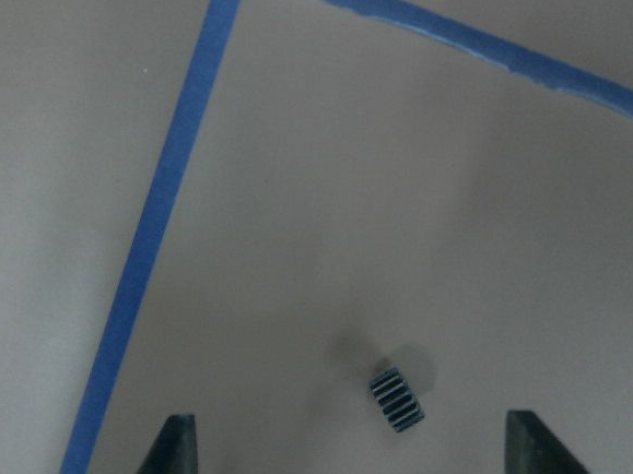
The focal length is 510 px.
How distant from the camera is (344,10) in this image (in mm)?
177

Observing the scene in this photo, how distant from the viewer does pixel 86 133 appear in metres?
0.180

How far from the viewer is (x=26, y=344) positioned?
191mm

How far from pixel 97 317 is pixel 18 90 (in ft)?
0.284

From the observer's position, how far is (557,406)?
0.202m

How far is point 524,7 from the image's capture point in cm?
18.0

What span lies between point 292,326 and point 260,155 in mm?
65

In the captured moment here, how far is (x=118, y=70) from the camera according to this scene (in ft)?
0.580

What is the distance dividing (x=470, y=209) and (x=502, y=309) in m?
0.041

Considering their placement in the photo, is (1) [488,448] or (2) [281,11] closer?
(2) [281,11]

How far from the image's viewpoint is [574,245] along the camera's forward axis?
0.631ft

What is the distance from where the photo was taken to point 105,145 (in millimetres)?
181

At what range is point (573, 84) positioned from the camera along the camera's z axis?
7.22 inches

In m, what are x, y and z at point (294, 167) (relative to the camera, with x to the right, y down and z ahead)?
(-0.008, -0.025, 0.184)

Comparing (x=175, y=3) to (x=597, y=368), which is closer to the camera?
(x=175, y=3)

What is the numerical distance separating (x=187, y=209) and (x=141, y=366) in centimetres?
6.4

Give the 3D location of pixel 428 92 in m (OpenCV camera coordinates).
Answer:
(0.040, -0.052, 0.182)

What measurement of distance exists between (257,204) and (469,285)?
86 mm

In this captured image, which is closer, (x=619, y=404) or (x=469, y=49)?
(x=469, y=49)

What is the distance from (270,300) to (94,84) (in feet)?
0.328

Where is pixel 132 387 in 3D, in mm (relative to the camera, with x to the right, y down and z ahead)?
(-71, 58, 195)
